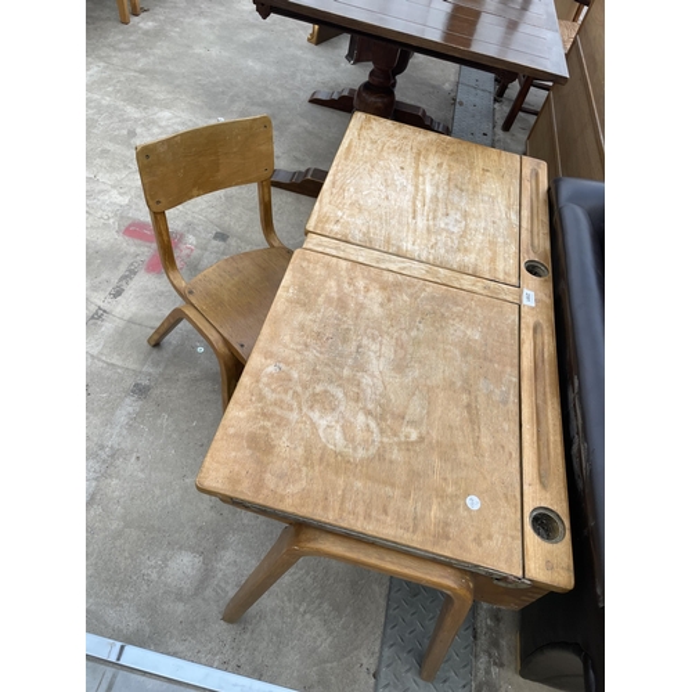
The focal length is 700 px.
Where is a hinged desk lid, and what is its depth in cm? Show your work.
Pixel: (422, 198)
Edge pixels: (331, 170), (516, 226)
Span in pixels = √((516 − 331)² + (226 − 170)²) = 193 px
Actual span ≈ 38.3 cm
Depth = focal length × actual span / span in pixels = 700 × 38.3 / 193 = 138.9 cm
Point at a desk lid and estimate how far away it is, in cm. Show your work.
Pixel: (381, 414)
Edge pixels: (259, 342), (519, 497)
Span in pixels = √((519 − 259)² + (497 − 342)²) = 303 px
Actual span ≈ 44.4 cm
Depth = focal length × actual span / span in pixels = 700 × 44.4 / 303 = 102.6 cm
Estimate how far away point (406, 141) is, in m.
1.53
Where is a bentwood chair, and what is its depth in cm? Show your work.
Pixel: (235, 276)
Edge pixels: (205, 126), (227, 403)
Span in pixels = √((227 − 205)² + (403 − 126)²) = 278 px
Actual span ≈ 56.2 cm
Depth = focal length × actual span / span in pixels = 700 × 56.2 / 278 = 141.5 cm
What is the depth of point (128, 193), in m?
2.08
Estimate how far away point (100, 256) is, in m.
1.89
